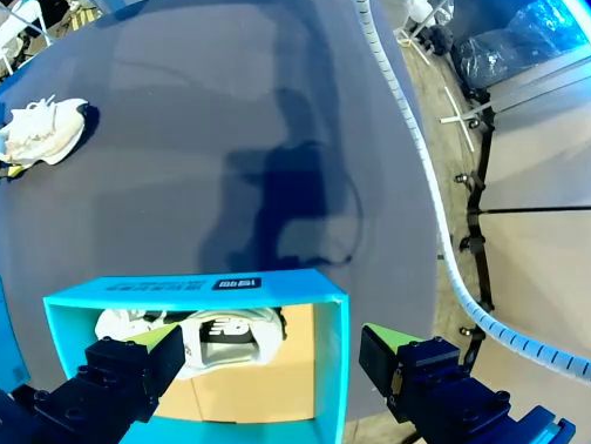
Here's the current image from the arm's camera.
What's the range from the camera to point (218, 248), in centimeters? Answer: Roughly 34.8 centimeters
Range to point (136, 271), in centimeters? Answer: Roughly 32.8 centimeters
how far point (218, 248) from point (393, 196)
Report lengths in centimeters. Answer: Roughly 28.8 centimeters
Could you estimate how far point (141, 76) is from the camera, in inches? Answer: Roughly 13.1 inches
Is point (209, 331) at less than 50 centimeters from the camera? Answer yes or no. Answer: Yes
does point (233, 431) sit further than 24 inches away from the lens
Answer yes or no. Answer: No
